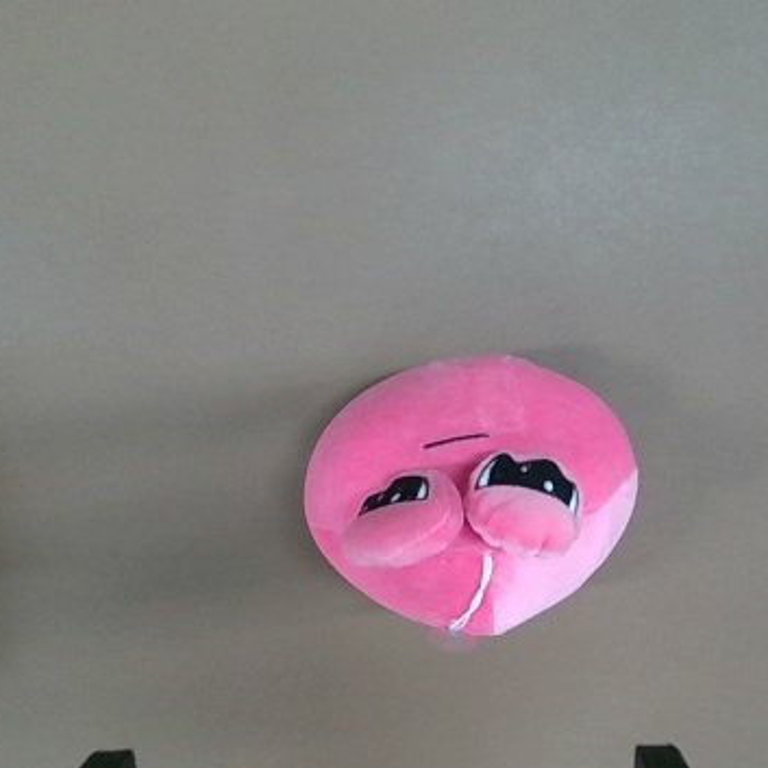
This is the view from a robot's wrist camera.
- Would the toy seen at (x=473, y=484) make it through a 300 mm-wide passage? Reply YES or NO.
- YES
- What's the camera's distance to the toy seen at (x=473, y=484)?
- approximately 394 mm
